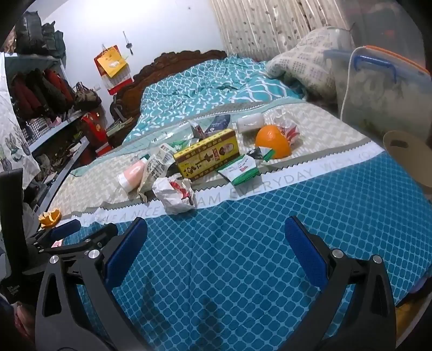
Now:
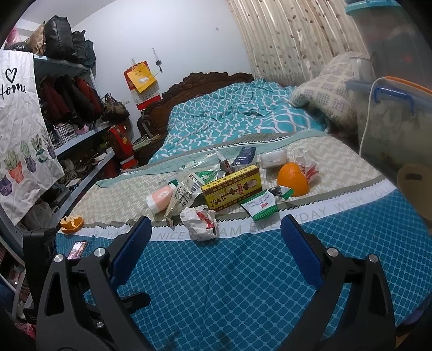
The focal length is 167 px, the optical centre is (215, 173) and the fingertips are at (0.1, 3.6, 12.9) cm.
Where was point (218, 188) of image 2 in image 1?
[192, 155]
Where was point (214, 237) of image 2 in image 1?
[191, 207]
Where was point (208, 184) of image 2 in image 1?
[180, 151]
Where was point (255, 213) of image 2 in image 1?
[235, 177]
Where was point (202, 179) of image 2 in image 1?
[175, 149]
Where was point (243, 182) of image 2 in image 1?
[218, 146]
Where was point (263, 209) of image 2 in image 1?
[243, 172]
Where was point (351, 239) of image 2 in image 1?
[344, 200]
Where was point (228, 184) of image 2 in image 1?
[202, 150]
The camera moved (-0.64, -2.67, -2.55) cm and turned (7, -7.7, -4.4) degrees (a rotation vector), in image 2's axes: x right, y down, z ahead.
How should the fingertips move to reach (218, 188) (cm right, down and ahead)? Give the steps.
Same point in image 1: (192, 155)
Lens distortion: too large to triangulate
Estimated depth ≈ 31.2 cm
Right of the camera = (x − centre x) × depth / focal length = (218 − 215) × 31.2 / 167 = 0.6 cm
Down from the camera = (y − centre y) × depth / focal length = (188 − 173) × 31.2 / 167 = 2.8 cm
From the fingertips = (right, down, depth) − fingertips = (0.6, 2.8, 31.2) − (0.1, 3.6, 12.9) = (0.5, -0.8, 18.3) cm
Between the fingers? no
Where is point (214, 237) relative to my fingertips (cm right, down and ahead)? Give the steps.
Same point in image 1: (191, 207)
Lens distortion: too large to triangulate
Estimated depth ≈ 25.9 cm
Right of the camera ≈ -0.2 cm
Down from the camera ≈ 10.4 cm
From the fingertips = (right, down, depth) − fingertips = (-0.2, 10.4, 25.9) − (0.1, 3.6, 12.9) = (-0.3, 6.8, 13.0) cm
Between the fingers? no
